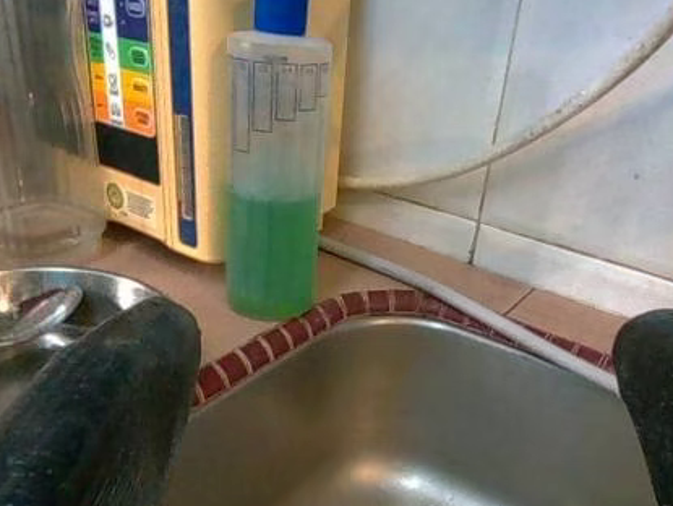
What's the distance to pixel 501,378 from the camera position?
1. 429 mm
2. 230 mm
1
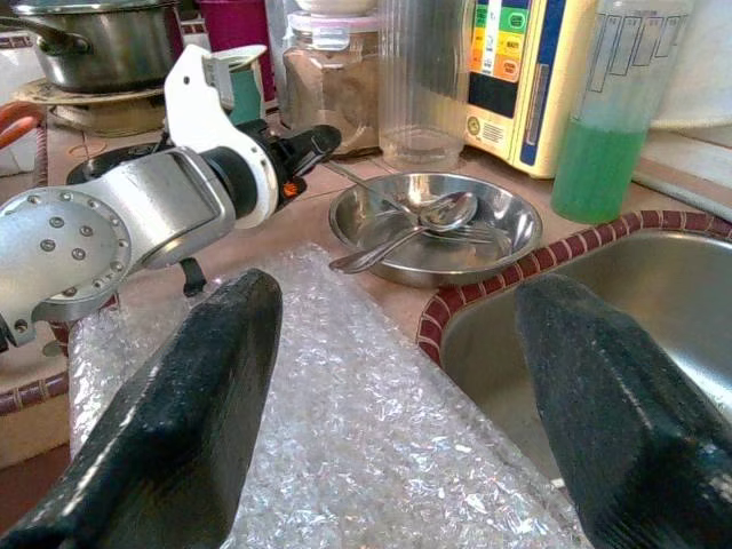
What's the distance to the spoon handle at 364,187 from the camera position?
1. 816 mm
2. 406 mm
2
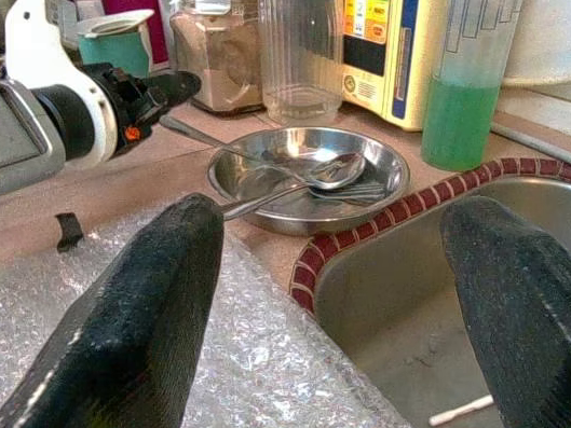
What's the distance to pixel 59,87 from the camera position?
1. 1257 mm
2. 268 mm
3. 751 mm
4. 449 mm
2
